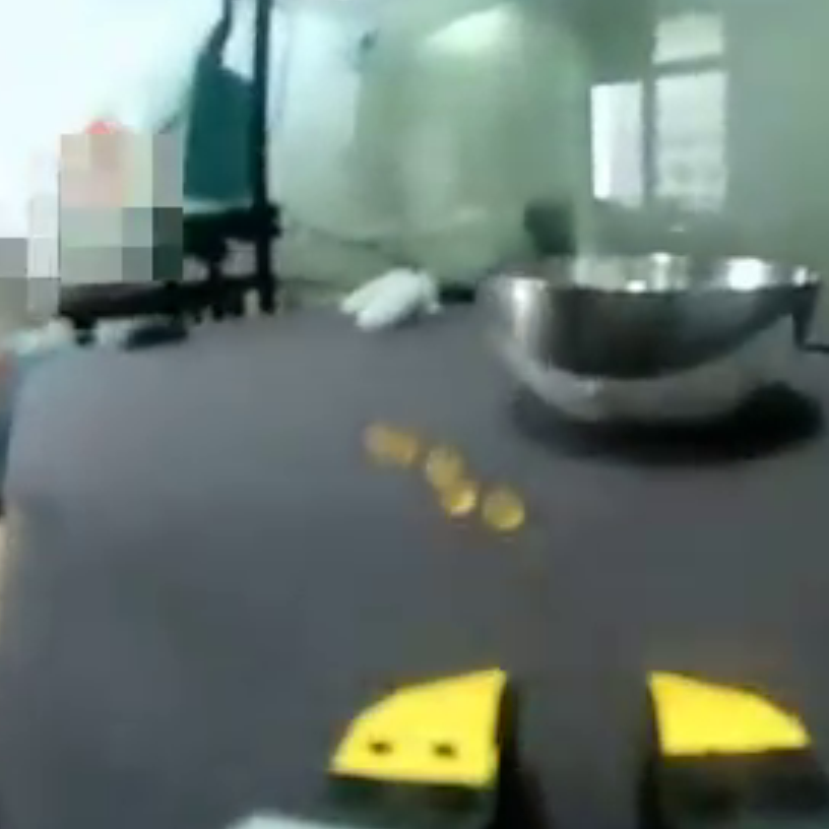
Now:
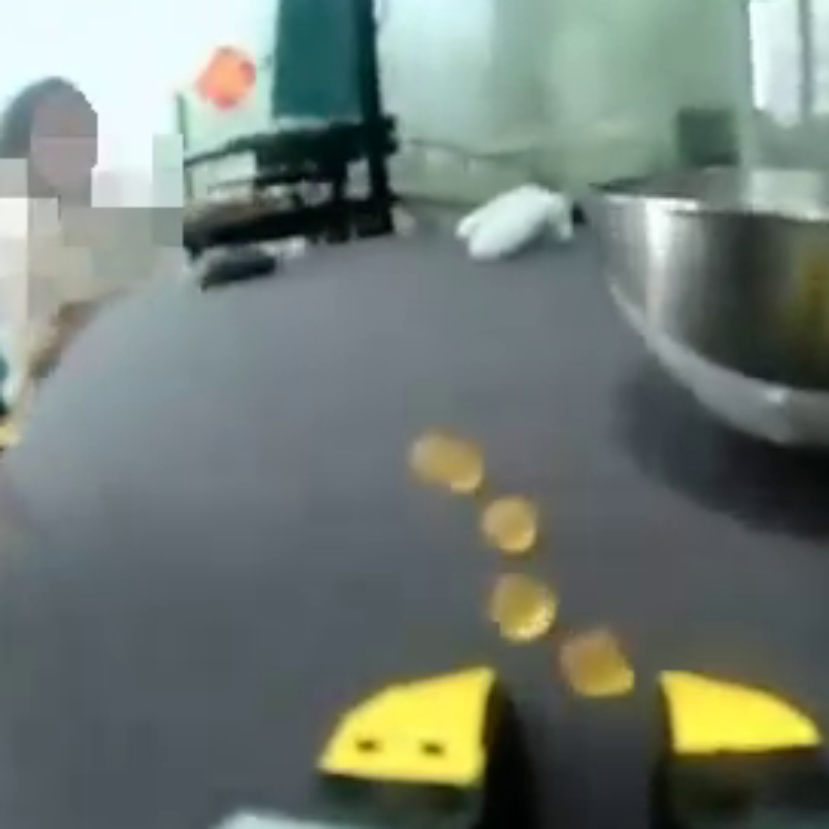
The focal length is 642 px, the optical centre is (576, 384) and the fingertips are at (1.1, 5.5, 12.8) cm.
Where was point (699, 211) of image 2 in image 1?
[553, 289]
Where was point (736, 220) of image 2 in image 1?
[572, 293]
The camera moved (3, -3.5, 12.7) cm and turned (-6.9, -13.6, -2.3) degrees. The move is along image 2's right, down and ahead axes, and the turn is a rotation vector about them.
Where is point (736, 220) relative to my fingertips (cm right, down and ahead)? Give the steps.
In image 1: (572, 293)
Lens distortion: too large to triangulate
Depth by eye ≈ 14.1 cm
Right of the camera ≈ 3.7 cm
Down from the camera ≈ -3.8 cm
From the fingertips = (right, down, depth) − fingertips = (3.7, -3.8, 14.1) − (1.1, 5.5, 12.8) = (2.6, -9.3, 1.3) cm
Would the fingertips close on that exact spot? no
